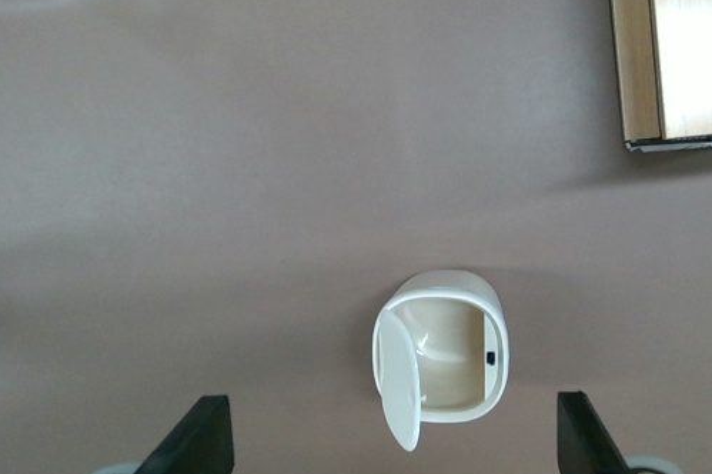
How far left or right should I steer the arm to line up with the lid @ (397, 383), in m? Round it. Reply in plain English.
To be in line with the lid @ (397, 383), the fingertips should slide 0.03 meters left.

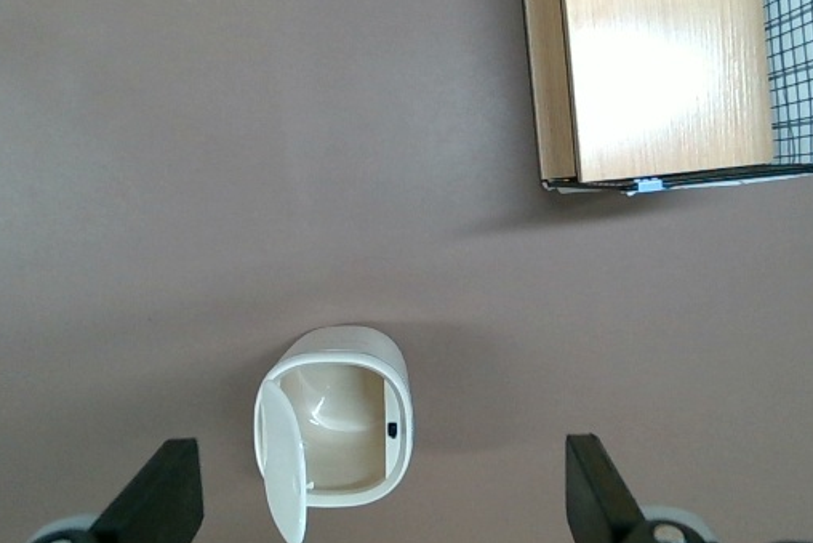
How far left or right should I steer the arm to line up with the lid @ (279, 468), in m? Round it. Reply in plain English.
To be in line with the lid @ (279, 468), the fingertips should slide 0.12 meters left.

